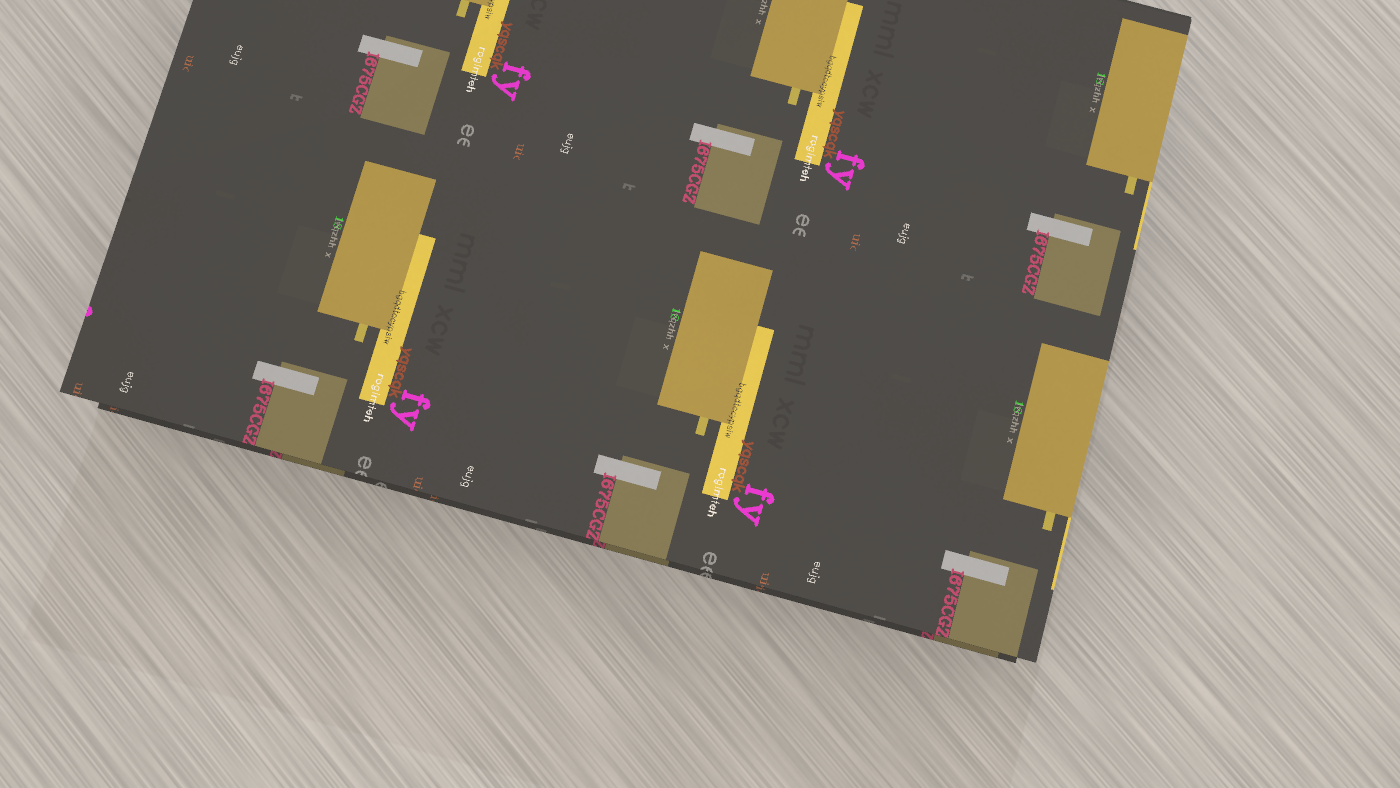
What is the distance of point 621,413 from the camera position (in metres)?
0.328

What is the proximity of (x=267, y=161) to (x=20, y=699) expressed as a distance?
11.8 centimetres

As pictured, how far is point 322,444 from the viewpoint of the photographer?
0.327 meters

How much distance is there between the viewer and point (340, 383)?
12.93 inches

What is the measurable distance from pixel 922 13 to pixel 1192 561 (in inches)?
4.85

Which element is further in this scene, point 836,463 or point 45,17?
point 45,17

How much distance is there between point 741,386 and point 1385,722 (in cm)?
14.6

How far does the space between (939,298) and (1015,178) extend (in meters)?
0.029

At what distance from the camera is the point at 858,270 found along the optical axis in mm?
332

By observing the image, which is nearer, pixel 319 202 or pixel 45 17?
pixel 319 202

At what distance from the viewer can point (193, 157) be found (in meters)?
0.336

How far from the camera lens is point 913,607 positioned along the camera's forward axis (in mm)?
322

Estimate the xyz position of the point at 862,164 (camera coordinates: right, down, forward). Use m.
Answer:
(0.032, -0.045, 0.336)

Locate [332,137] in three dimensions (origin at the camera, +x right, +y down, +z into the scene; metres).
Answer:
(-0.072, -0.051, 0.336)

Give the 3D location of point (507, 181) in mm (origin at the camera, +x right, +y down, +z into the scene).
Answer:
(-38, -42, 335)

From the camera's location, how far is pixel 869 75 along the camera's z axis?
33.8 centimetres

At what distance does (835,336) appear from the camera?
12.99 inches

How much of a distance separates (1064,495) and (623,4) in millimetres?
130

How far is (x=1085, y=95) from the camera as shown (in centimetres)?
33.8

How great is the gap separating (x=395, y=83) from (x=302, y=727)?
12.9 centimetres

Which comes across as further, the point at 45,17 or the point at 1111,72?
the point at 45,17
